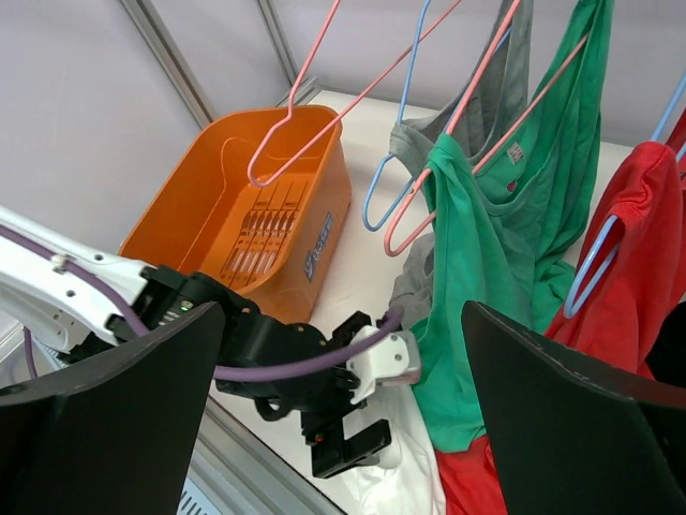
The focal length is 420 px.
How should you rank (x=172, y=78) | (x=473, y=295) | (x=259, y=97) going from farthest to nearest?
1. (x=259, y=97)
2. (x=172, y=78)
3. (x=473, y=295)

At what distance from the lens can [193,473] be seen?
0.55m

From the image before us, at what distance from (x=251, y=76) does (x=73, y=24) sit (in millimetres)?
403

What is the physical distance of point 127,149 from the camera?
0.84 metres

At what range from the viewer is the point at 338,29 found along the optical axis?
915mm

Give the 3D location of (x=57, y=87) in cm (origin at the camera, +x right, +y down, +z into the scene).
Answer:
(-49.4, -30.2, 71.3)

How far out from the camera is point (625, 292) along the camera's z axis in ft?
1.00

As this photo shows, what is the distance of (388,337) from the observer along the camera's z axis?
1.196 feet

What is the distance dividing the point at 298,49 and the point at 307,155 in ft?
1.40

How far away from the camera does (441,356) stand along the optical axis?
48.6cm

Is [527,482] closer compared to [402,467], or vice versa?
[527,482]

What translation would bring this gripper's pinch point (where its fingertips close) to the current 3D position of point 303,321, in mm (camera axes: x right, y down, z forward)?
(-59, 69, 473)

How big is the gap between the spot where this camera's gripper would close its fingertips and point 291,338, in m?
0.16

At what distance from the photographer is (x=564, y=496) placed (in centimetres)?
8.2

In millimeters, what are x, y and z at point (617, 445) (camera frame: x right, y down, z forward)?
(43, 29, 65)

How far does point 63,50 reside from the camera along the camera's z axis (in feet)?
2.30

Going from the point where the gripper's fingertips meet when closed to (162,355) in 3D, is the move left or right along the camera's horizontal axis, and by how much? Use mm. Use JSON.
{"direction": "left", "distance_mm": 43}

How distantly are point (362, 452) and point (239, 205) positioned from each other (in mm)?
574

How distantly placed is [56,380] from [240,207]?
2.510ft

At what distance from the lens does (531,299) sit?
469 mm

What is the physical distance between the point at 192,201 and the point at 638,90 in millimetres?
752

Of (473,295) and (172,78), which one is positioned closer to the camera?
(473,295)

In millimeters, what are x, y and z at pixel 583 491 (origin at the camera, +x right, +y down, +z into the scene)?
(44, 42, 75)

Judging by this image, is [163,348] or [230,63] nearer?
[163,348]

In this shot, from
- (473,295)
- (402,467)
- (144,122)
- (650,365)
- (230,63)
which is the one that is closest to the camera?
(473,295)

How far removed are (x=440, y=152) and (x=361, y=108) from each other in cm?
74.3

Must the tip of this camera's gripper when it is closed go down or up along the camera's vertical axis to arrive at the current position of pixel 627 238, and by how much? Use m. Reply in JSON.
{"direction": "up", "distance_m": 0.031}
